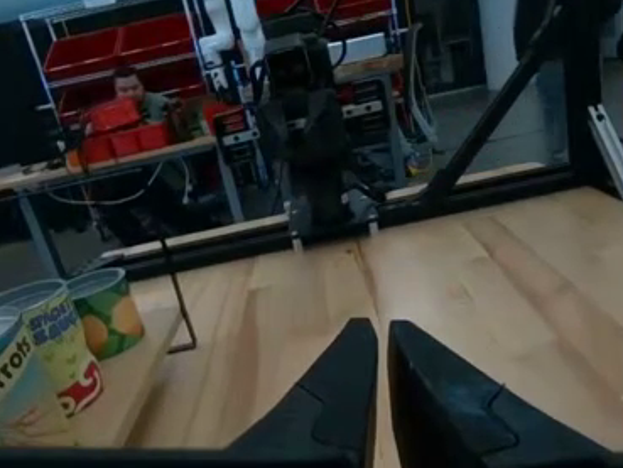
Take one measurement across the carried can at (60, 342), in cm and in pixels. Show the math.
Real span ~ 9.5 cm
Opposite edges: (16, 289), (102, 391)
Span in the image = sqrt((102 - 16)**2 + (391 - 289)**2) = 133 px
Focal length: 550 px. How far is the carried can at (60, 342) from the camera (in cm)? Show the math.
Depth = focal length * real span / span in the image = 550 * 9.5 / 133 = 39.3 cm
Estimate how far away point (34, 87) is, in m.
3.579
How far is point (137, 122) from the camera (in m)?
3.249
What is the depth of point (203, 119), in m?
3.294
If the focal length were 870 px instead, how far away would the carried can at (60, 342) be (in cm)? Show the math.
Depth = focal length * real span / span in the image = 870 * 9.5 / 133 = 62.1 cm
